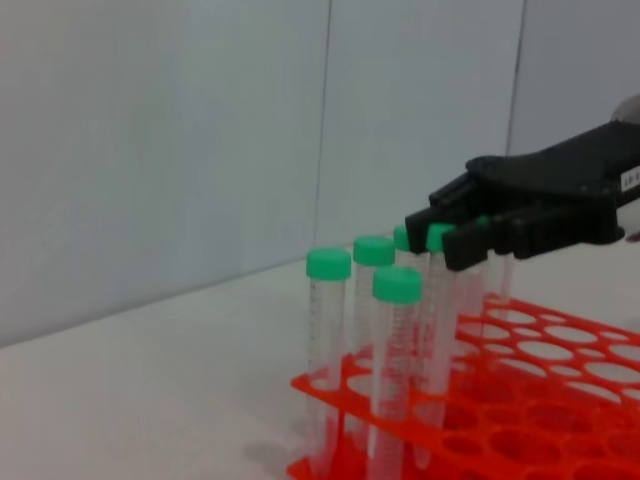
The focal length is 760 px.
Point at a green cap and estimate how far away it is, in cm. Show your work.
Pixel: (396, 285)
Endpoints: (374, 285), (421, 285)
Apparent span = 421 - 374 = 47 px
Actual span ≈ 2.0 cm
Depth = focal length * actual span / apparent span = 760 * 2.0 / 47 = 32.3 cm
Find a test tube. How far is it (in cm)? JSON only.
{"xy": [328, 264], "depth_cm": 35.1}
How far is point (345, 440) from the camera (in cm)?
36.9
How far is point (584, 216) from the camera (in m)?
0.357
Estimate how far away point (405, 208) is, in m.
0.845
